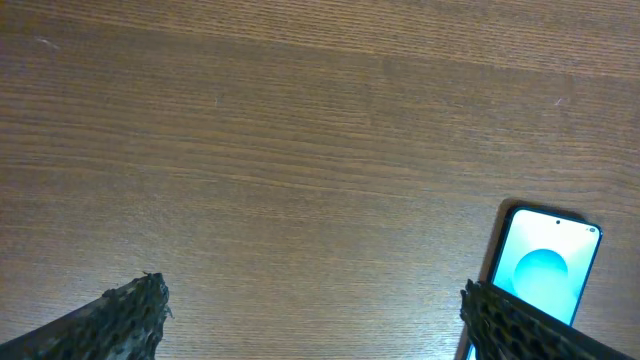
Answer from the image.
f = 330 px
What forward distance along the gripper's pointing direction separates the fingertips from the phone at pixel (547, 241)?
13.8 cm

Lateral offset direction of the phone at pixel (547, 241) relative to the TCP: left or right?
right

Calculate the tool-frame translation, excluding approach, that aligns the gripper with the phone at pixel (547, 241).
right by 18.1 cm / down by 8.4 cm

